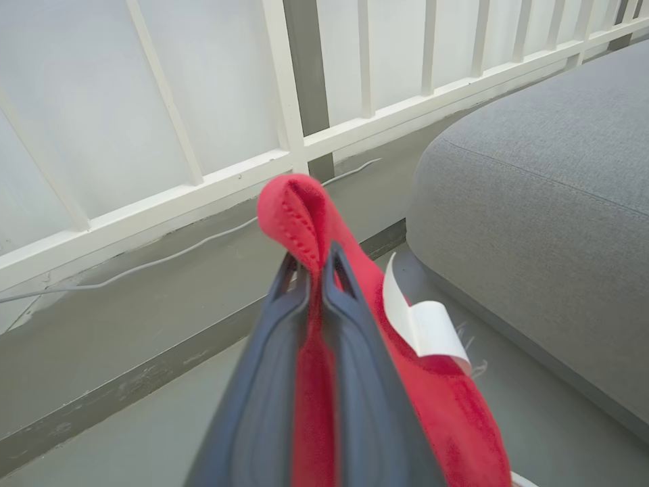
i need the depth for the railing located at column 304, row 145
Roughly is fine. 67 cm
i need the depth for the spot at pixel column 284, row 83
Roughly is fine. 58 cm
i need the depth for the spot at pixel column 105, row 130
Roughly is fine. 65 cm
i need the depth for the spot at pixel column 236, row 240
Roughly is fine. 75 cm
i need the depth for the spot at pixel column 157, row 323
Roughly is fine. 58 cm
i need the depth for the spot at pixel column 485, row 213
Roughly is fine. 45 cm
